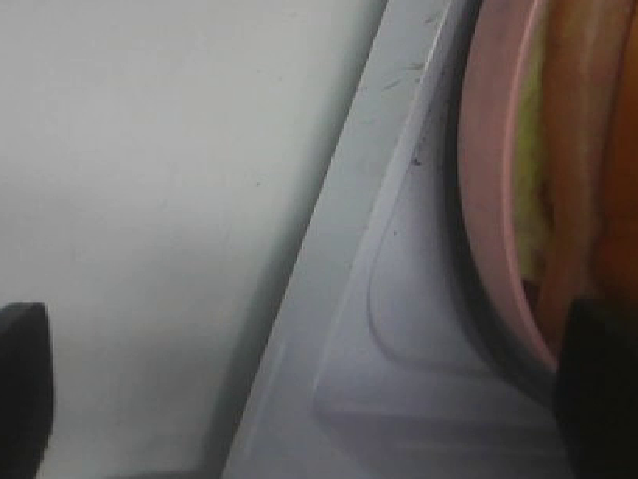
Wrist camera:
Let me know the depth of the spot at x=501, y=202.
A. 41 millimetres
B. 71 millimetres
C. 213 millimetres
D. 123 millimetres
Answer:
C
Are the camera and the spot at x=534, y=16 separated by more than 500 millimetres?
A. No
B. Yes
Answer:
A
camera to the spot at x=504, y=402 distance pls
A. 44 millimetres
B. 305 millimetres
C. 83 millimetres
D. 159 millimetres
Answer:
B
Please compare the spot at x=227, y=185 and the spot at x=45, y=115 and say which is nearer to the camera.
A. the spot at x=45, y=115
B. the spot at x=227, y=185
Answer:
A
The spot at x=94, y=212 is how far from the camera?
A. 242 millimetres
B. 531 millimetres
C. 163 millimetres
D. 358 millimetres
Answer:
A
Looking at this photo, what's the depth of the spot at x=75, y=392?
A. 775 millimetres
B. 256 millimetres
C. 445 millimetres
Answer:
B
Distance from the spot at x=534, y=16 to the spot at x=501, y=202?
A. 156 millimetres
B. 89 millimetres
C. 51 millimetres
D. 29 millimetres
Answer:
C
